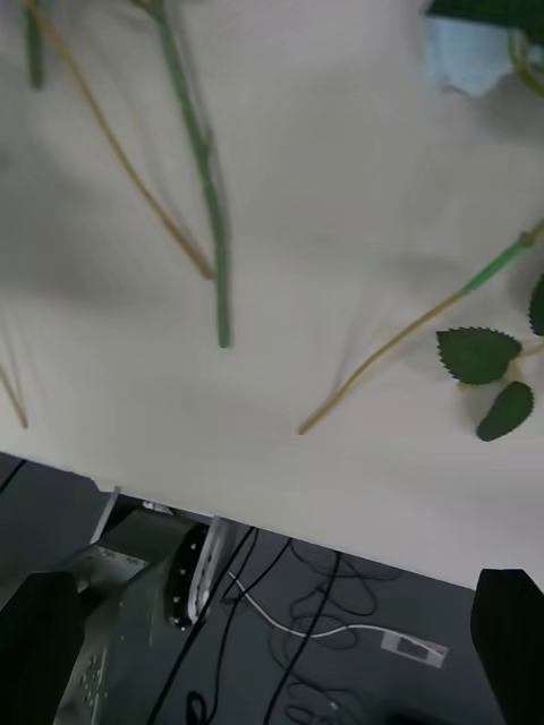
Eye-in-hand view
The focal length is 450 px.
(1) Find the depth of the point at (x=166, y=203).
Options: 953mm | 476mm | 1908mm | 238mm
Solution: 238mm
(2) Quick one: depth of the point at (x=240, y=79)?
Options: 119mm | 196mm
Solution: 196mm
(3) Let me know the depth of the point at (x=337, y=263).
Options: 349mm | 223mm
Solution: 223mm
(4) What's the depth of the point at (x=35, y=22) in this frame?
Options: 102mm | 71mm | 213mm | 148mm
Solution: 213mm
(5) Report the depth value at the point at (x=227, y=263).
Options: 149mm | 56mm | 243mm | 91mm
Solution: 243mm
(6) Looking at this photo, what's the depth of the point at (x=93, y=86)?
Options: 219mm | 354mm
Solution: 219mm
(7) Estimate how far from the lens the point at (x=119, y=136) is.
Options: 142mm | 228mm
Solution: 228mm
